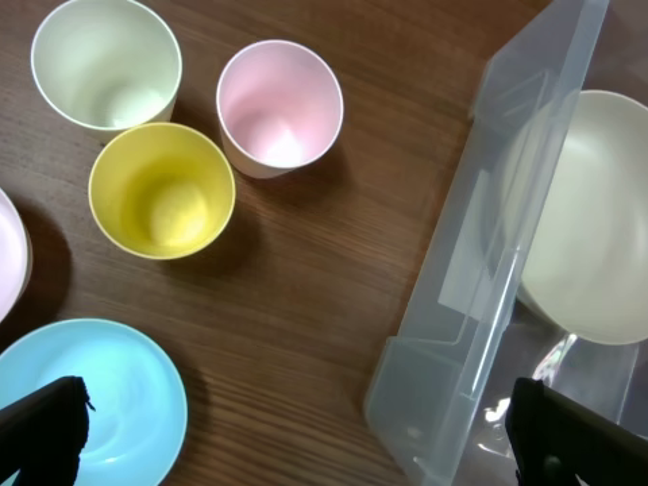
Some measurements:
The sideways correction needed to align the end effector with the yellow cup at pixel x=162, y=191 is 3.9 inches left.
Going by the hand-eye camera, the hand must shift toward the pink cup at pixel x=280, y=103 up.
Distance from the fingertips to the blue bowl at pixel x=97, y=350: 9.8 inches.
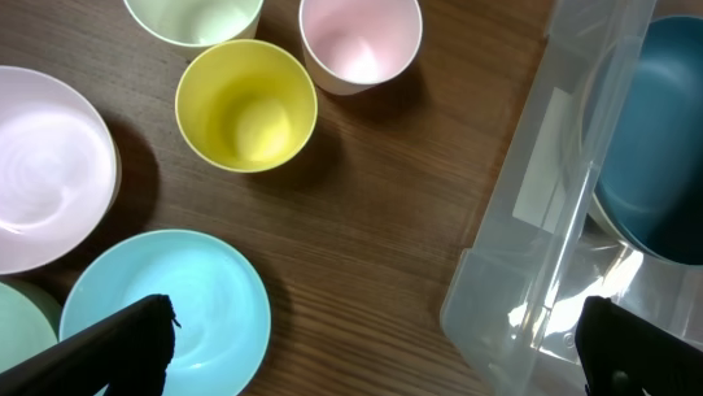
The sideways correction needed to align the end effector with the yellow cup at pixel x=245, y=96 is 3.9 inches left.
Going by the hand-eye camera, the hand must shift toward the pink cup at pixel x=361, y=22 up.
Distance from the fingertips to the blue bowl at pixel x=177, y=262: 9.8 inches.
